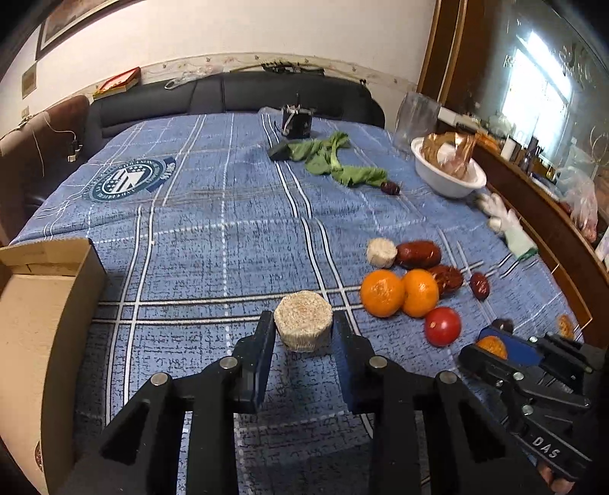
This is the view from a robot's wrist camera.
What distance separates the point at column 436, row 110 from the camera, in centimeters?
About 35.7 centimeters.
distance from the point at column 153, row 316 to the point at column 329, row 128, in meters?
About 0.509 meters.
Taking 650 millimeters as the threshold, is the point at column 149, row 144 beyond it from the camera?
No.
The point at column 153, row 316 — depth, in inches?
About 5.3 inches.
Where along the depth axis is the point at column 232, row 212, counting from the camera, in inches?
About 8.9 inches.
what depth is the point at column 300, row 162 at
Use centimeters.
About 32.6 centimeters.
